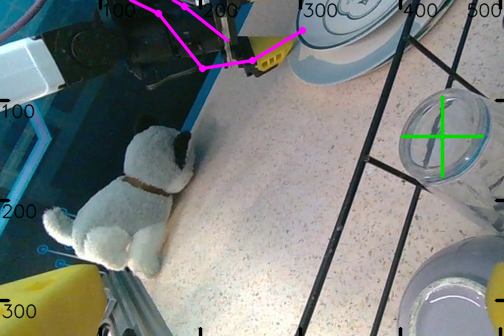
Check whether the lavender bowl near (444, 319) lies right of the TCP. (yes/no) Yes
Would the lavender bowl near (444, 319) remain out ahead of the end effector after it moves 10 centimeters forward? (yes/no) No
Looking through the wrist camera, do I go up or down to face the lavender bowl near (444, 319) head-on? Down
